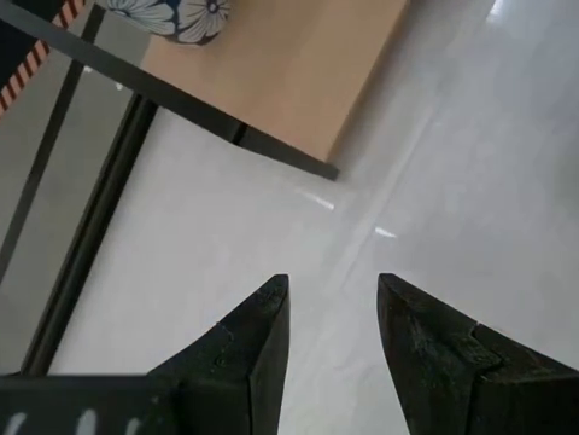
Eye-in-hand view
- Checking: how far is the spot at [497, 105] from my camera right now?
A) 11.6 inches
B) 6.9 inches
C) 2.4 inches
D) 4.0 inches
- A
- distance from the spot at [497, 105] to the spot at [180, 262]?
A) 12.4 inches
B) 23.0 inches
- A
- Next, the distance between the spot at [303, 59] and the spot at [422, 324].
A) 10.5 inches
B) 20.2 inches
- A
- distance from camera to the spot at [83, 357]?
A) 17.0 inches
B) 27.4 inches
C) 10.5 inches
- A
